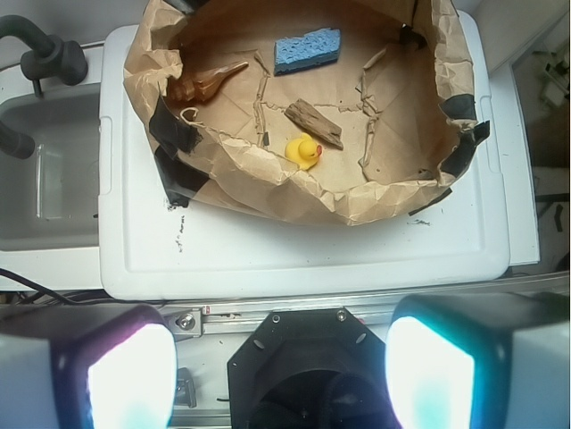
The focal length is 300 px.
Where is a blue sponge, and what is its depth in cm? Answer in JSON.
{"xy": [308, 51], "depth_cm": 28.4}
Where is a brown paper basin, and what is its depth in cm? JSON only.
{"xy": [268, 179], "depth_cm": 18.4}
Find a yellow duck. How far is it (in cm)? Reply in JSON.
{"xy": [304, 152], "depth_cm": 27.5}
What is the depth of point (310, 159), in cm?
27.9
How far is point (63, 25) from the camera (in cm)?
30.0
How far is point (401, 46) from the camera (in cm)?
29.5
